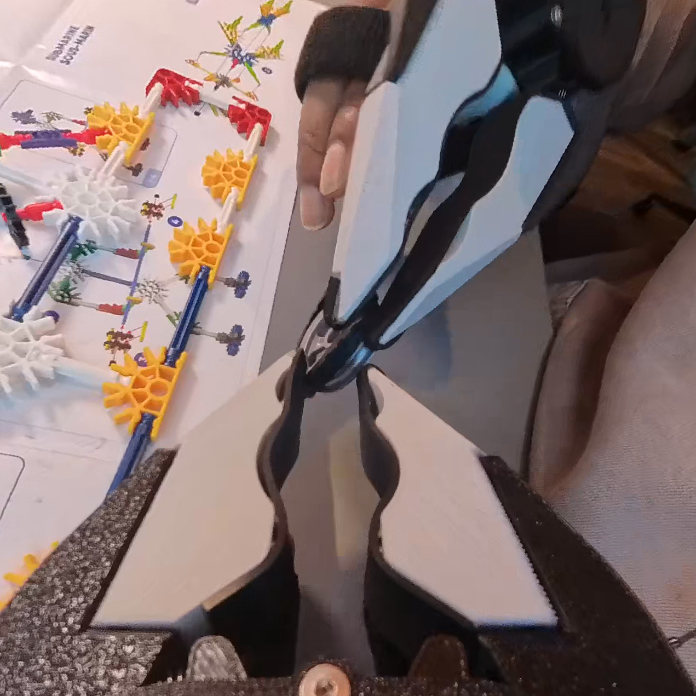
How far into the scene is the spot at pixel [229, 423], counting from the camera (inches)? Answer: 4.0 in.
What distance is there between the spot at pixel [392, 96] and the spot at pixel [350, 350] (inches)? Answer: 2.7 in.
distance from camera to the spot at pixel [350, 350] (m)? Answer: 0.137 m.
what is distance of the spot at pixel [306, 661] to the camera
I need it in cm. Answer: 13.2 cm.
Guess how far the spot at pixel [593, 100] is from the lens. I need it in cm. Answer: 17.0 cm.
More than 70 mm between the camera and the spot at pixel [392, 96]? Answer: Yes.
